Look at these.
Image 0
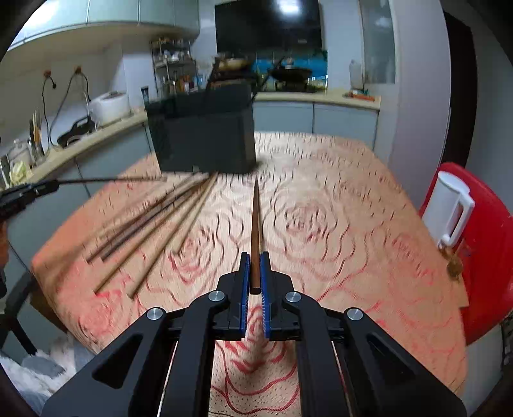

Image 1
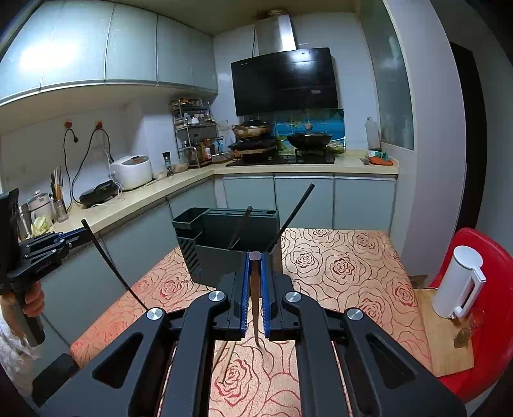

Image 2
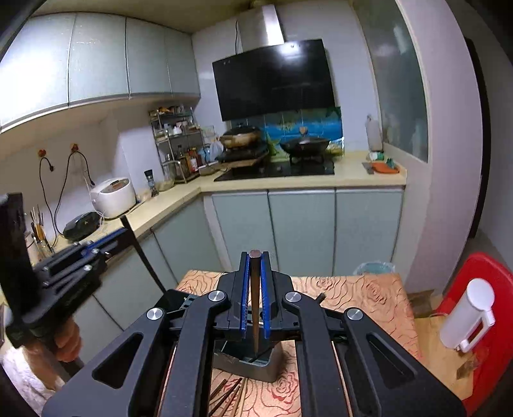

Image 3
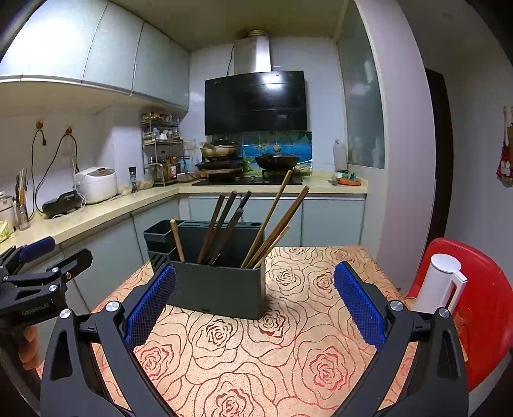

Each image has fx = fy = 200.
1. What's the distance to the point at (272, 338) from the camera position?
About 0.27 metres.
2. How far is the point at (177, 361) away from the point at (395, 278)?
approx 1.10 metres
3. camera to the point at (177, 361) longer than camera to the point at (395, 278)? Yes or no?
no
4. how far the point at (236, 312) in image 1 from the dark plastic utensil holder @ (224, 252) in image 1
Roughly 0.30 metres.
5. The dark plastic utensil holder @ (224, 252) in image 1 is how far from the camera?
I'd estimate 0.36 metres.
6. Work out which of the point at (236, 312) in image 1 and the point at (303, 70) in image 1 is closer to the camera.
The point at (236, 312) in image 1 is in front.
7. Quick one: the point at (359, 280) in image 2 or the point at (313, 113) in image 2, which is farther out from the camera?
The point at (313, 113) in image 2 is farther.
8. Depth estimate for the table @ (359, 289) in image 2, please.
Somewhere near 0.43 metres.
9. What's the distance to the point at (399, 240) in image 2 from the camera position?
0.89 metres or so.
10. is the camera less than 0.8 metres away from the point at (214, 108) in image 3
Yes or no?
no
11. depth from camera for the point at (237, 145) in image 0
Depth: 0.32 metres.
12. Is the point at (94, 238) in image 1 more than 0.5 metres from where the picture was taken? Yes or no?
no
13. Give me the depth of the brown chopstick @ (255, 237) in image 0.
Looks like 0.16 metres.
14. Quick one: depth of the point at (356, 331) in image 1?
I'd estimate 0.05 metres.
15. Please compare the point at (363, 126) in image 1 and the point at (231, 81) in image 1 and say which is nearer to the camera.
The point at (363, 126) in image 1, by the look of it.
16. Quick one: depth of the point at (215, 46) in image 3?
It's 1.41 metres away.
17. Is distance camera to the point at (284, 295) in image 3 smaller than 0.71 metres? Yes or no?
yes
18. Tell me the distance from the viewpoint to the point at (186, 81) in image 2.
Depth: 1.30 metres.
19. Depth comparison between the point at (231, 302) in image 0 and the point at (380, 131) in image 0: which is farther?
It's the point at (380, 131) in image 0.
